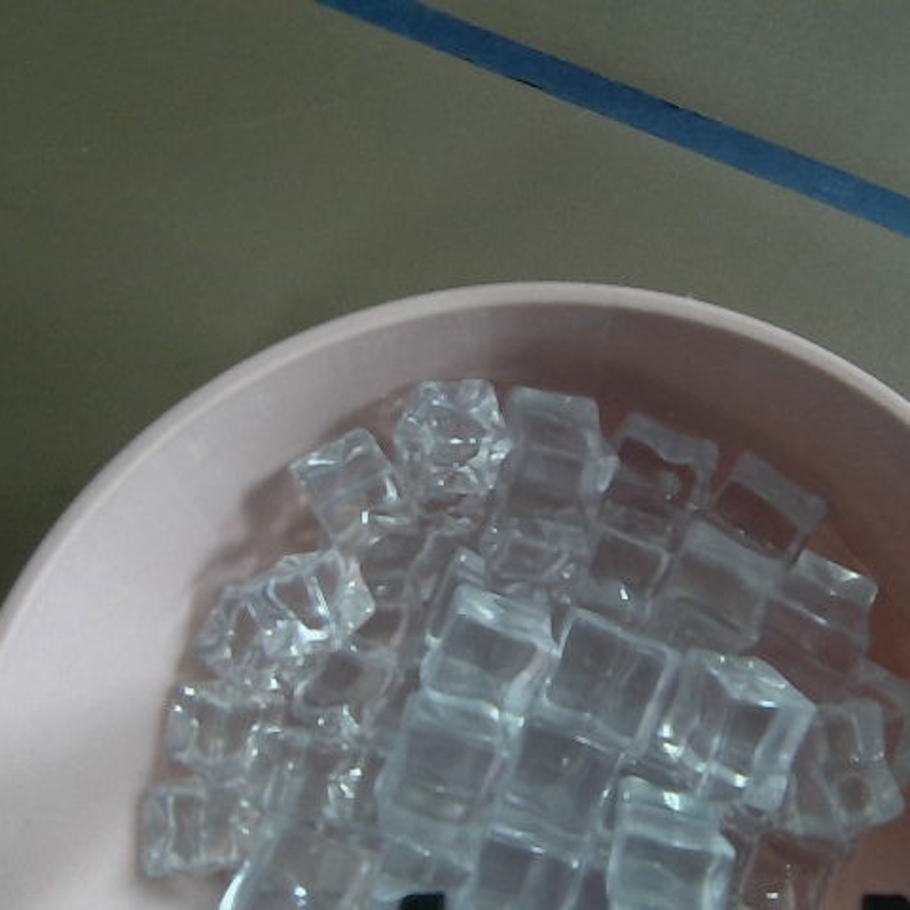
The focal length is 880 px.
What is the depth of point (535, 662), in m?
0.188
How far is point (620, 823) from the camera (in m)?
0.186
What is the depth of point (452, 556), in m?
0.194
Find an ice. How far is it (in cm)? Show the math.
Pixel: (734, 725)
Edges: (707, 799), (758, 660)
Size in pixels = sqrt((758 - 707)^2 + (799 - 660)^2) = 148 px
Actual size ≈ 3.1 cm
Distance = focal length * actual size / size in pixels = 880 * 3.1 / 148 = 18.4 cm
